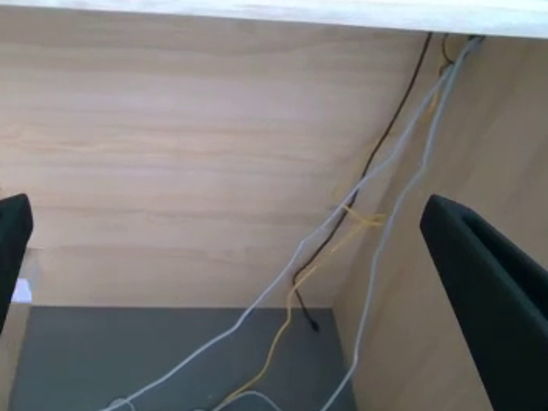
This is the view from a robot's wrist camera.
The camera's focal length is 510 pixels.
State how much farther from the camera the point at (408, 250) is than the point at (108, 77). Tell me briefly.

0.161 m, approximately.

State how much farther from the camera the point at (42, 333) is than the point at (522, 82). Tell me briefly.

0.357 m, approximately.

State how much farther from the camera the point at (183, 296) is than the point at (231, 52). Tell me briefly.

0.380 m, approximately.

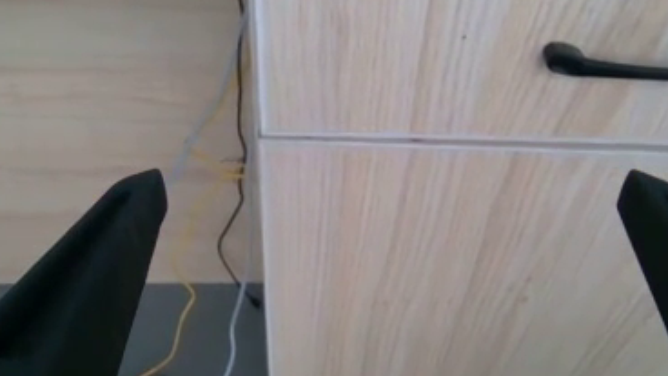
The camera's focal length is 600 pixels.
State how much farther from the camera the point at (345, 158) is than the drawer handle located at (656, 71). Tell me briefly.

0.058 m, approximately.

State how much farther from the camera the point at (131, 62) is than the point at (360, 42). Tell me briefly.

0.536 m, approximately.

